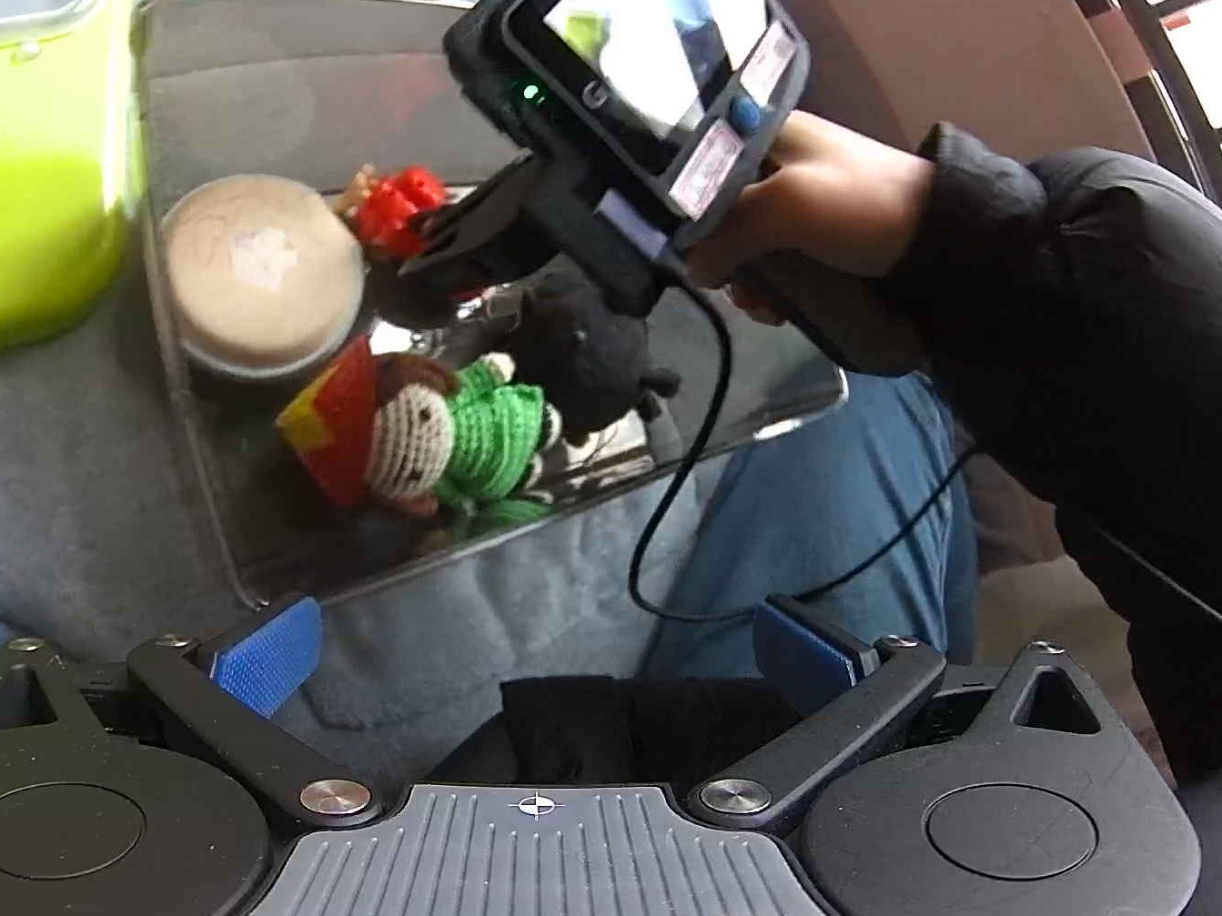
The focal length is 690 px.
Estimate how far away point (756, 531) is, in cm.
37.2
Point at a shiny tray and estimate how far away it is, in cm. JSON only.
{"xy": [243, 72], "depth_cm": 32.9}
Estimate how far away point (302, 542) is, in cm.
30.7
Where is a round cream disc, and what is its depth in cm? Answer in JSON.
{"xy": [261, 272], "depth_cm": 28.4}
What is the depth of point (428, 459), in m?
0.28
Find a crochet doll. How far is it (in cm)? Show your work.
Pixel: (434, 436)
Endpoints: (408, 511), (427, 357)
Size in pixels = sqrt((427 - 408)^2 + (511 - 357)^2) = 155 px
Physical size ≈ 6.9 cm
Depth = focal length * physical size / size in pixels = 690 * 6.9 / 155 = 30.7 cm
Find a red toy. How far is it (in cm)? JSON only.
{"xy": [402, 199], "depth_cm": 32.4}
